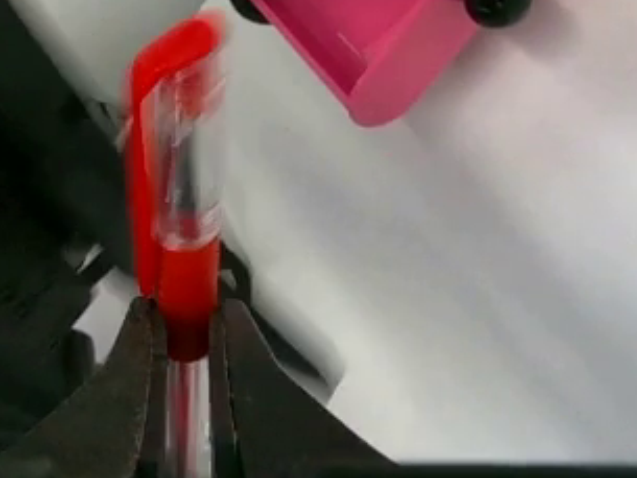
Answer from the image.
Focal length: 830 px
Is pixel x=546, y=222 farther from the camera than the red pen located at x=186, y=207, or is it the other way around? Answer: pixel x=546, y=222
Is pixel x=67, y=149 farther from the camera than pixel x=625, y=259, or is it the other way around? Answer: pixel x=625, y=259
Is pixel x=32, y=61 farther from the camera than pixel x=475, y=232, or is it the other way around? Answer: pixel x=475, y=232
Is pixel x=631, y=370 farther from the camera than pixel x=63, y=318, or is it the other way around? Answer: pixel x=631, y=370
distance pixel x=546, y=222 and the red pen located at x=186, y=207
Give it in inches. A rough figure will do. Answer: 14 inches
